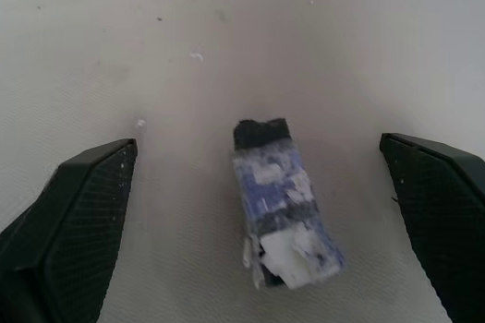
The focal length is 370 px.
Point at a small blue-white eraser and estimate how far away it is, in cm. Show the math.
Position in the image: (284, 204)
Opposite edges: (236, 125), (303, 285)
Size in the image = sqrt((303 - 236)^2 + (285 - 125)^2) = 173 px
Real size ≈ 4.0 cm
Depth = focal length * real size / size in the image = 370 * 4.0 / 173 = 8.6 cm
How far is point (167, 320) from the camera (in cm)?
8.3
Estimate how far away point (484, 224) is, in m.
0.063
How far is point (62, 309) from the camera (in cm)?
6.0
